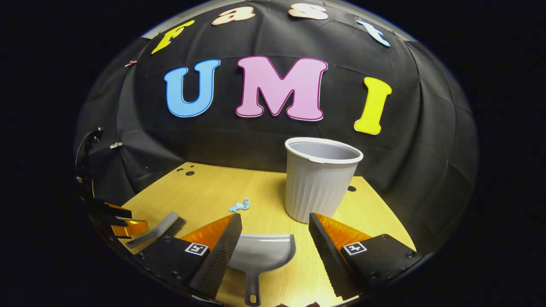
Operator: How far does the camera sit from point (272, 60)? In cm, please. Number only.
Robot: 39.9
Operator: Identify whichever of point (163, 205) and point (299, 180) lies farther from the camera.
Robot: point (163, 205)
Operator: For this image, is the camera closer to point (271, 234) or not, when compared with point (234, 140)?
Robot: yes
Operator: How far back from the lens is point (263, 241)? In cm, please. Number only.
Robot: 28.5
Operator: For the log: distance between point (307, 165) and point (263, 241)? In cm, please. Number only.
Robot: 24.4
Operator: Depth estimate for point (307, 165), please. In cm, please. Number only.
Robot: 28.2
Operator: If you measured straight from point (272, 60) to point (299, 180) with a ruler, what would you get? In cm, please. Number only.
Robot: 49.1
